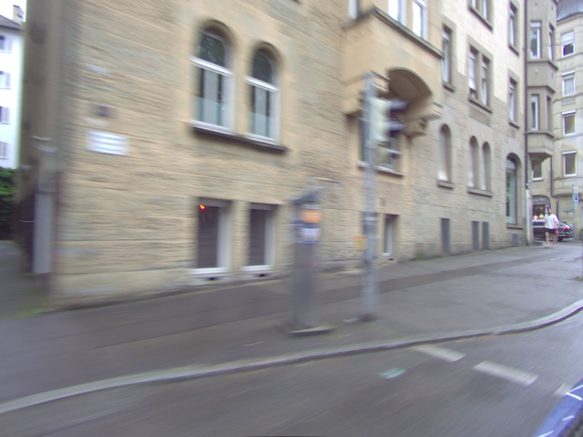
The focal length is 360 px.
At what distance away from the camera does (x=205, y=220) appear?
703 centimetres

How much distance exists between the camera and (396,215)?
34.6 feet

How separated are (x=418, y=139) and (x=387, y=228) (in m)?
2.87

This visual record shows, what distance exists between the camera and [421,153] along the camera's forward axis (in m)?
11.2

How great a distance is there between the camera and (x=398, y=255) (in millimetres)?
10440

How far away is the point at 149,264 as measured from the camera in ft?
18.7

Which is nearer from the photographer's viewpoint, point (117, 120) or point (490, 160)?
point (117, 120)

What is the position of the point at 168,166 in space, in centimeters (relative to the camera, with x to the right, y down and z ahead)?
(-205, -82, 597)

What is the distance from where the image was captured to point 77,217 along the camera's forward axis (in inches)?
200

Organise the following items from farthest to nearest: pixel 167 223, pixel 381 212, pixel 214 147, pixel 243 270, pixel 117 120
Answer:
pixel 381 212 → pixel 243 270 → pixel 214 147 → pixel 167 223 → pixel 117 120

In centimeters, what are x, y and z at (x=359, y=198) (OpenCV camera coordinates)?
(174, -50, 923)

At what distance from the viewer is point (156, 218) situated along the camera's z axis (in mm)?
5839

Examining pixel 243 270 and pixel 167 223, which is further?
pixel 243 270

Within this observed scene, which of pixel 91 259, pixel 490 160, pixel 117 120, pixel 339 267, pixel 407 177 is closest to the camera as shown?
pixel 91 259

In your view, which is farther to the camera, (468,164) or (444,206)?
(468,164)

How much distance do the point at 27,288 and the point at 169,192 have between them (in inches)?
133

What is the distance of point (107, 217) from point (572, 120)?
4023 centimetres

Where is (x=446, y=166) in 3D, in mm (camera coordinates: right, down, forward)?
(5363, -1724, 12538)

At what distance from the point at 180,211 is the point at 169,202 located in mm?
242

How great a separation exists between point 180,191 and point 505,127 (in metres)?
14.8

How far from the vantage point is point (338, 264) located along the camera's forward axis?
855cm

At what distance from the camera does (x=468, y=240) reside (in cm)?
1303

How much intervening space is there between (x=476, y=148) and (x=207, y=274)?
1198cm
